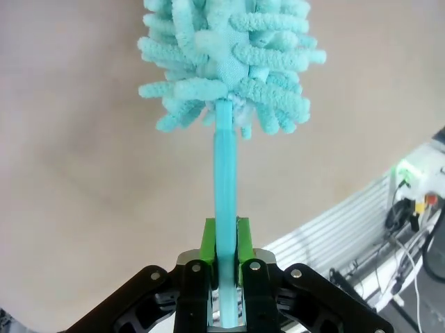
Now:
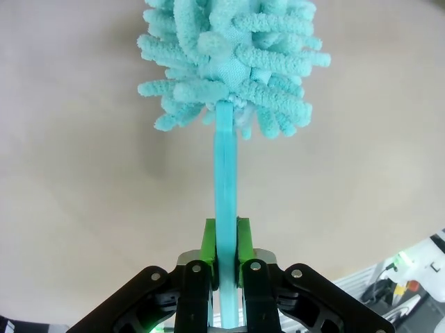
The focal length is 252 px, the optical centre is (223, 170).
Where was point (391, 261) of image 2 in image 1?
[401, 177]
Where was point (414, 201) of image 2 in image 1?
[398, 103]
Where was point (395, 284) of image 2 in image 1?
[414, 202]
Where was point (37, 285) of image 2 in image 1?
[66, 280]
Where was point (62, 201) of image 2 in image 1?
[66, 179]
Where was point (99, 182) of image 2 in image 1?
[94, 148]
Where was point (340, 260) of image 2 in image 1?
[344, 175]
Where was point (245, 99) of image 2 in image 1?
moved
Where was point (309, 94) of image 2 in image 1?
hidden
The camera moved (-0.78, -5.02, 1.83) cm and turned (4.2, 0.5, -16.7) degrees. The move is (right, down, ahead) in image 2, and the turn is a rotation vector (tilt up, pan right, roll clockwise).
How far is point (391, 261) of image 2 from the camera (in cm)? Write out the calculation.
Match in image 1: (401, 177)
Lens distortion: too large to triangulate
Estimated depth ≈ 60.1 cm
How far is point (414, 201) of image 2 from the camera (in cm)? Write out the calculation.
Match in image 1: (398, 103)
Lens distortion: too large to triangulate
Estimated depth ≈ 32.4 cm
